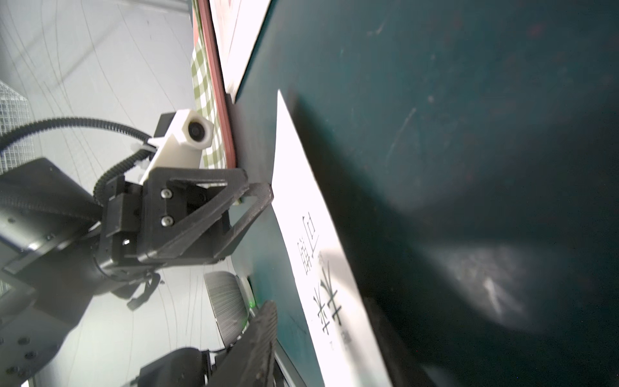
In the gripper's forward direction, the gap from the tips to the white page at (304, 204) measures 1.6 inches.
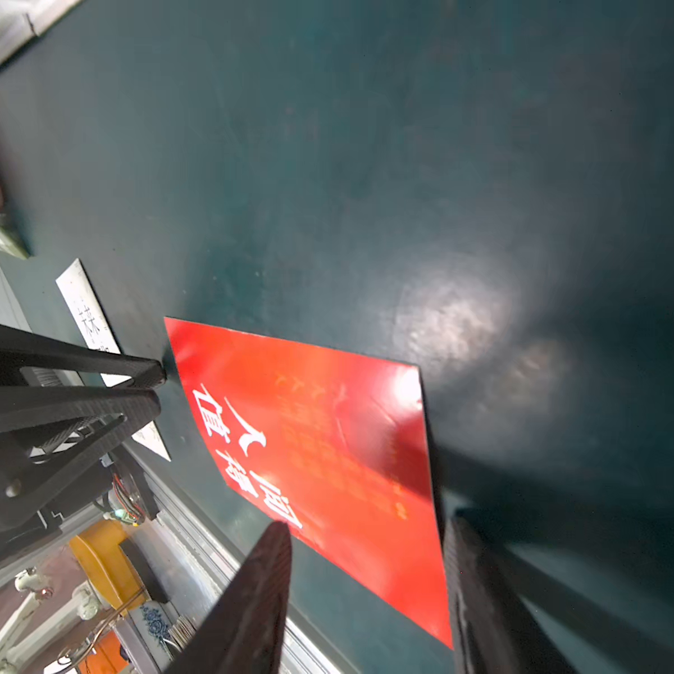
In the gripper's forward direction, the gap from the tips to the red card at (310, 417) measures 1.5 inches.
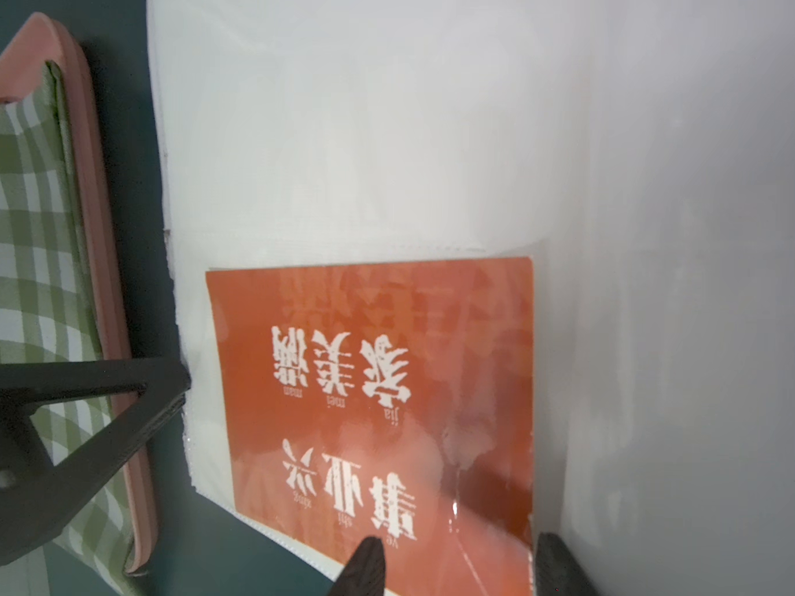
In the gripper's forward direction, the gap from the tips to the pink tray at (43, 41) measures 7.7 inches.
